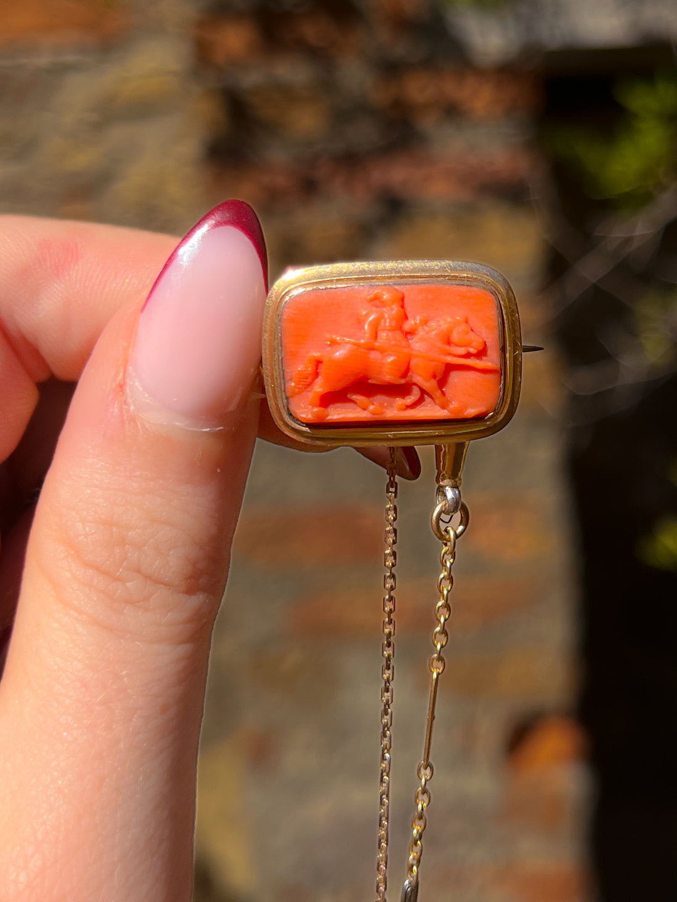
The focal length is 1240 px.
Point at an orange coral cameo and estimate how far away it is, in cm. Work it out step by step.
Location: (392, 352)
Edges: (283, 356), (500, 349)
Apparent size = √((500 − 283)² + (356 − 349)²) = 217 px
Actual size ≈ 2.0 cm
Depth = focal length × actual size ÷ apparent size = 1240 × 2.0 ÷ 217 = 11.4 cm
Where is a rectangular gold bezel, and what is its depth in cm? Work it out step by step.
Location: (393, 278)
Edges: (262, 354), (521, 348)
Apparent size = √((521 − 262)² + (354 − 348)²) = 259 px
Actual size ≈ 2.4 cm
Depth = focal length × actual size ÷ apparent size = 1240 × 2.4 ÷ 259 = 11.5 cm
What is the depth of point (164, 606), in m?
0.120
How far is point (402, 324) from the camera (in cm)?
11.3
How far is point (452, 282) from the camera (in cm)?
11.4
